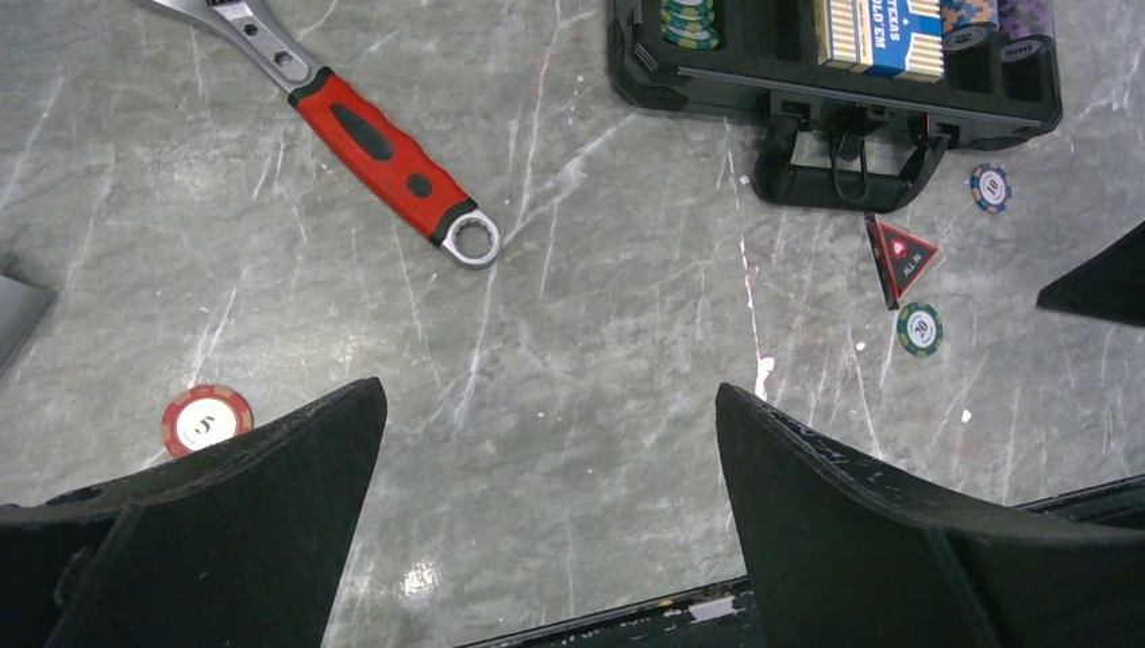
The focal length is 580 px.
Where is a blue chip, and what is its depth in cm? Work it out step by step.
Location: (991, 188)
Edge pixels: (983, 165), (997, 212)
Size in the image = √((997 − 983)² + (212 − 165)²) = 49 px
Actual size ≈ 3.8 cm
Distance = focal length × actual size / size in the image = 580 × 3.8 / 49 = 45.0 cm
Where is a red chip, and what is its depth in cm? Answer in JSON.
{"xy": [208, 420], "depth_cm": 28.6}
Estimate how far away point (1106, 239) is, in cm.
49.1
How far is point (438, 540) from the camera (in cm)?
31.4
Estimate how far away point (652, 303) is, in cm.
36.4
